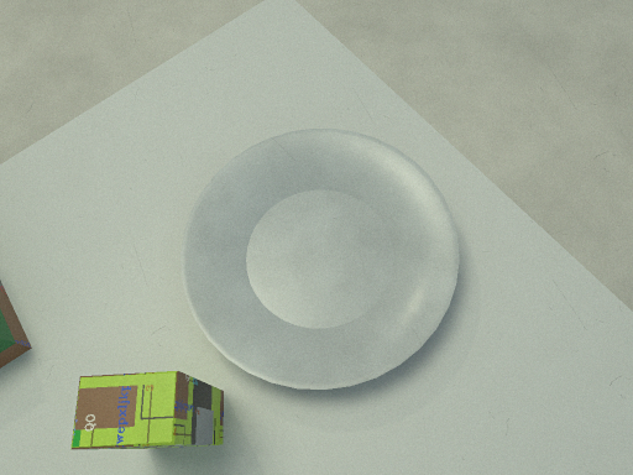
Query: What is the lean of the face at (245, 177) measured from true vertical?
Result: 64°.
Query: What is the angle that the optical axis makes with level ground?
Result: 67°.
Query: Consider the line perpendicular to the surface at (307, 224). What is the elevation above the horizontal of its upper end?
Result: 90°.
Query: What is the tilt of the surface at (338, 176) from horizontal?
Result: 29°.
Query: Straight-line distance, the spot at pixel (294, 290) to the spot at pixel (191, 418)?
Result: 9.0 cm.
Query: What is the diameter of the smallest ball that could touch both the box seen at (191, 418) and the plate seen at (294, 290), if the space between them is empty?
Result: 1.3 cm.
